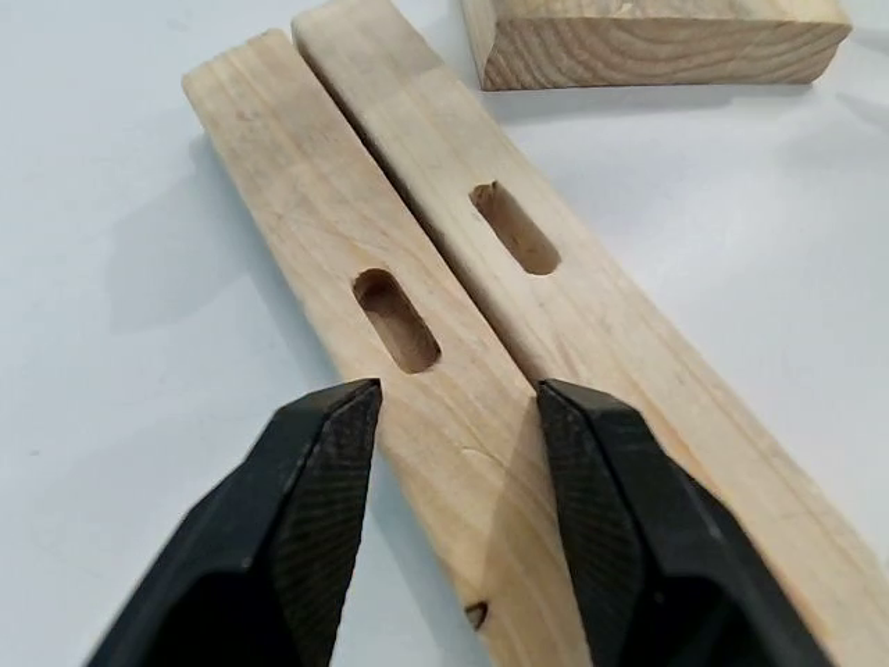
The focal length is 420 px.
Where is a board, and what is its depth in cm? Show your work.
Position in the image: (529, 42)
Edges: (471, 45), (838, 45)
Size in pixels = 838 - 471 = 367 px
Physical size ≈ 13.7 cm
Distance from the camera = focal length * physical size / size in pixels = 420 * 13.7 / 367 = 15.7 cm
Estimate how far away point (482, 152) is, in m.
0.119
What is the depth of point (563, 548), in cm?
8.5
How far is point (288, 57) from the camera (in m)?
0.133
